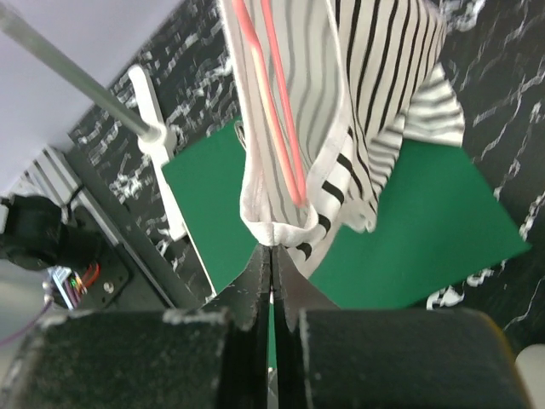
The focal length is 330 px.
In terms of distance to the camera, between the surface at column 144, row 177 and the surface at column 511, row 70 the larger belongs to the surface at column 144, row 177.
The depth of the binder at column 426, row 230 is 13.3 inches.
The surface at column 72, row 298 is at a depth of 20.5 inches.
